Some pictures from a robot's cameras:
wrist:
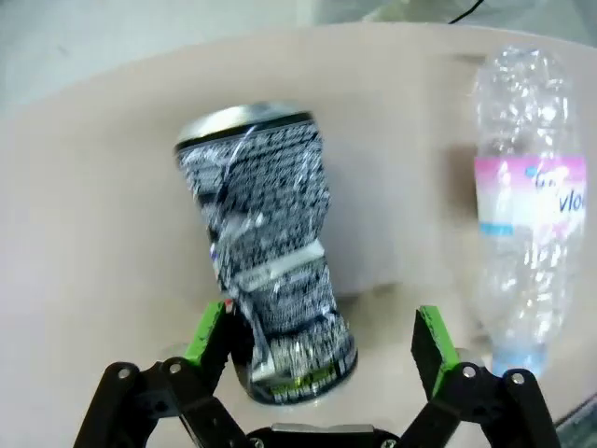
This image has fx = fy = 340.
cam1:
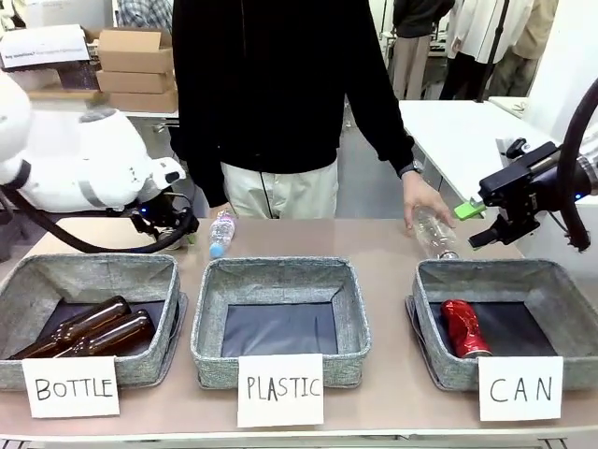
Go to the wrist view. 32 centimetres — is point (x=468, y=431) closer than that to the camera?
yes
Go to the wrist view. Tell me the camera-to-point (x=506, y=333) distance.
14.2 centimetres
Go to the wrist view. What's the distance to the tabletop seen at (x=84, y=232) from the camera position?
14.6 centimetres
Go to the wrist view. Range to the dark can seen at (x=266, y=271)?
11.3 centimetres
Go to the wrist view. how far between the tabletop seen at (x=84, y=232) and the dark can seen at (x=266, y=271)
10.3 centimetres
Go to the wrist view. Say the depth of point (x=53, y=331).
15.3 centimetres
